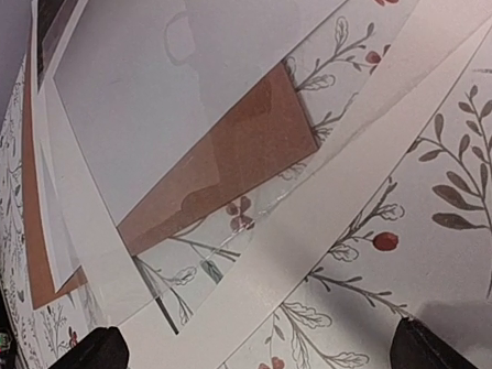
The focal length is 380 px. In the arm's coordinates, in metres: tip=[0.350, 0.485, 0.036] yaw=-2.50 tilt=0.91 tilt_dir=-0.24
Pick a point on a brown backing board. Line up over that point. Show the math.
Brown backing board: pixel (263, 136)
Where the gripper would land: (311, 327)
Gap right in the image ≈ -0.016 m
Gap up in the image ≈ 0.068 m
Image right, in the arm's axes = (cos(yaw), sin(yaw)) = (cos(-2.50), sin(-2.50)) = (-0.801, -0.598)
Image up, in the arm's axes = (-sin(yaw), cos(yaw)) = (0.598, -0.801)
Move = gap right × image right + gap up × image up = -0.016 × (-0.801, -0.598) + 0.068 × (0.598, -0.801) = (0.053, -0.045) m
Target = tip + move = (0.350, 0.485) + (0.053, -0.045) = (0.403, 0.440) m
Length of the move = √(0.053² + (-0.045)²) = 0.070 m
Lined up already (within 0.02 m)? 0.070 ≥ 0.02, so no
